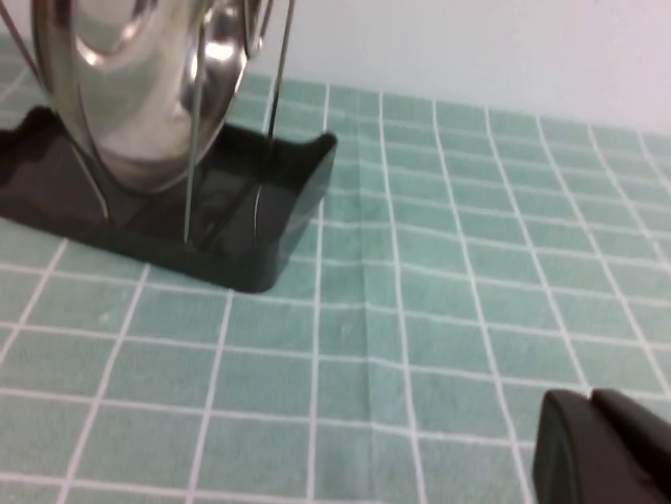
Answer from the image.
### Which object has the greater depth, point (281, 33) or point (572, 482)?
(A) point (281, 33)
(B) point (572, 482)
A

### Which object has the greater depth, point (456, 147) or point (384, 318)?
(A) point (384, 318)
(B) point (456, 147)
B

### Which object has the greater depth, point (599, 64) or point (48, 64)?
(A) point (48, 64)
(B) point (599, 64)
B

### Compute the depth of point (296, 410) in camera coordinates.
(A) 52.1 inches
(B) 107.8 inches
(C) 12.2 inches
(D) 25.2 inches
C

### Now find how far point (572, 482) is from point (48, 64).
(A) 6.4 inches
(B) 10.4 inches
B

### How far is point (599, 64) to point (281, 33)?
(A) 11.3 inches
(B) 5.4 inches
A

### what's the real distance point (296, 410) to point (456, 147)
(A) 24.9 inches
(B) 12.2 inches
B

